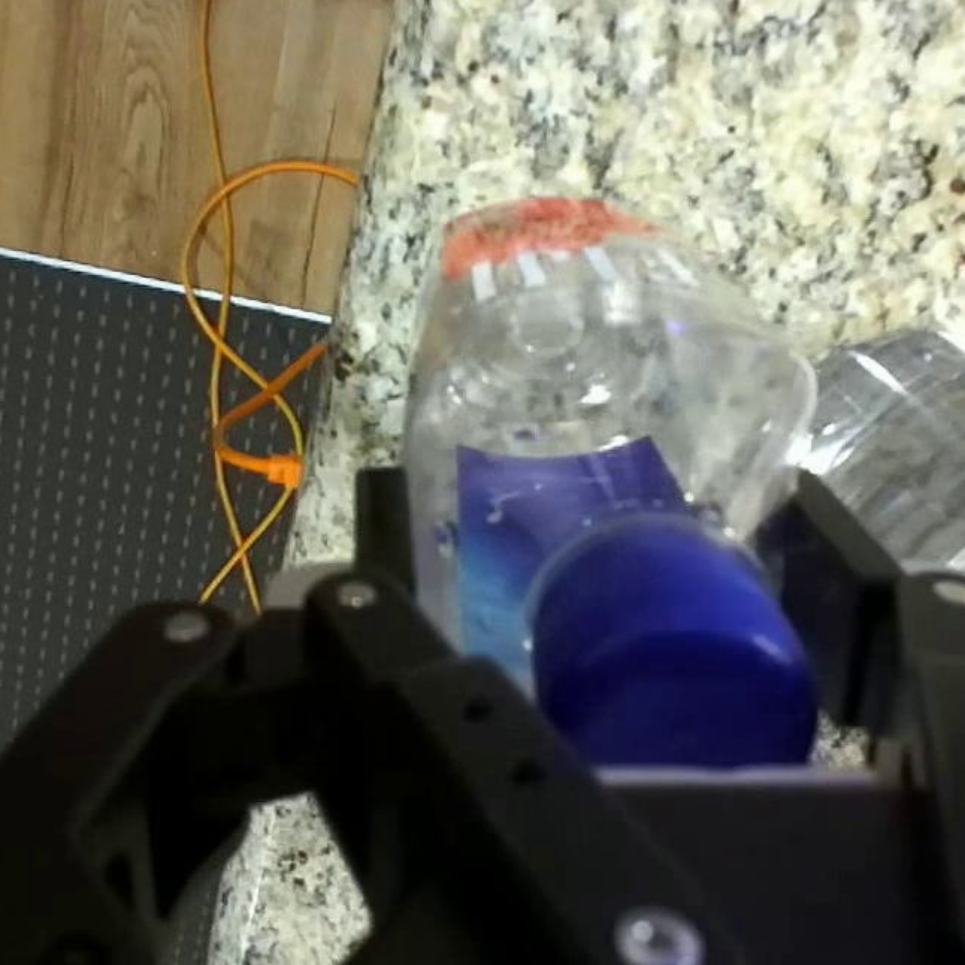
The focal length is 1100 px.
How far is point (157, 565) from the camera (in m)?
1.30
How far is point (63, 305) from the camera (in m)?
1.19
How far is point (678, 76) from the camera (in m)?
0.28
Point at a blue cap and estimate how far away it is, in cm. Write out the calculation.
Position in the image: (675, 686)
Endpoints: (534, 641), (798, 641)
Span in pixels = 798 − 534 = 264 px
Real span ≈ 2.9 cm
Depth = focal length × real span ÷ span in pixels = 1100 × 2.9 ÷ 264 = 12.1 cm
